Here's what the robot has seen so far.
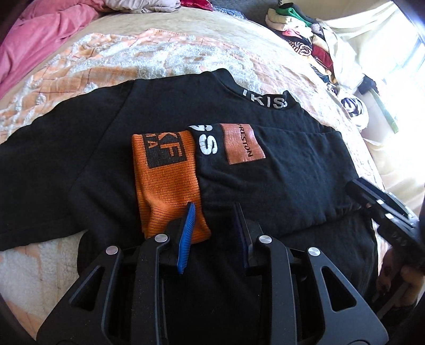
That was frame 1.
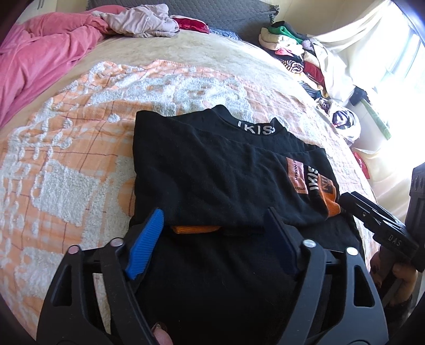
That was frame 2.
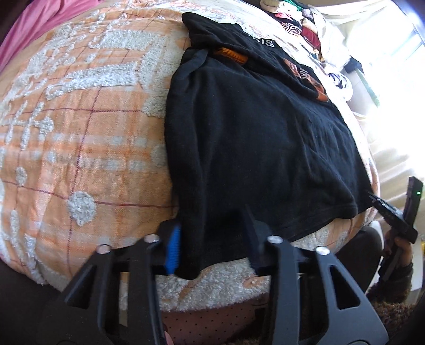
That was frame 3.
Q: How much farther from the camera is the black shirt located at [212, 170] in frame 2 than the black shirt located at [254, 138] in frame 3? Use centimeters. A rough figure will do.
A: 5cm
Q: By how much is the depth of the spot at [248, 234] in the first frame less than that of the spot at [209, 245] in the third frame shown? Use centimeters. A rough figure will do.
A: 3cm
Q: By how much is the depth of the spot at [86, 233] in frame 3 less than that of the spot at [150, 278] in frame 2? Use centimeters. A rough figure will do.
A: 3cm
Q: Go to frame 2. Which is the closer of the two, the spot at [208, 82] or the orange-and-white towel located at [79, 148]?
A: the orange-and-white towel located at [79, 148]
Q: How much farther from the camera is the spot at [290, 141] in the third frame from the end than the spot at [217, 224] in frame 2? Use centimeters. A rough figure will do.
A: 4cm
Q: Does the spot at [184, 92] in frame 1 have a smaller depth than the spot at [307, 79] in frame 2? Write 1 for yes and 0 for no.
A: 1
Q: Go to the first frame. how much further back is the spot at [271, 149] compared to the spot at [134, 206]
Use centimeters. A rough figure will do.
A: about 7cm
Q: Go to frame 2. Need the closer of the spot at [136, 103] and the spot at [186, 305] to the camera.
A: the spot at [186, 305]
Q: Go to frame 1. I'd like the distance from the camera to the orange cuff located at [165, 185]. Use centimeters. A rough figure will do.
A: about 11cm
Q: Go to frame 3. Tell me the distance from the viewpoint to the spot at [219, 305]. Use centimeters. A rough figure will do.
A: about 12cm
